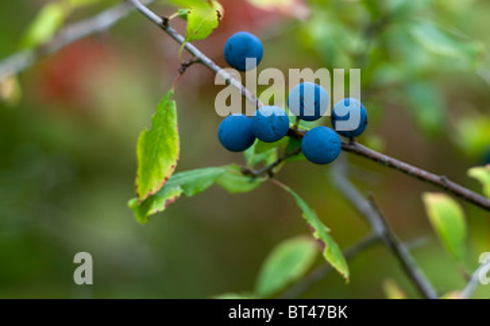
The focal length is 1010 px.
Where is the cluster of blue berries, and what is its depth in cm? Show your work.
Pixel: (297, 104)
Edge pixels: (224, 57), (352, 138)
Size in pixels = √((352 − 224)² + (138 − 57)²) = 151 px
True size ≈ 4.4 cm
Distance = focal length × true size ÷ size in pixels = 1010 × 4.4 ÷ 151 = 29.4 cm
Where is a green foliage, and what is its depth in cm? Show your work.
Pixel: (158, 150)
Edge pixels: (142, 201), (172, 90)
Size in pixels = √((172 − 142)² + (201 − 90)²) = 115 px
True size ≈ 3.5 cm
Distance = focal length × true size ÷ size in pixels = 1010 × 3.5 ÷ 115 = 30.7 cm
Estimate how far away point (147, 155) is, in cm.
30.5
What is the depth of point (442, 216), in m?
0.388
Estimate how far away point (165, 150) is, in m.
0.305
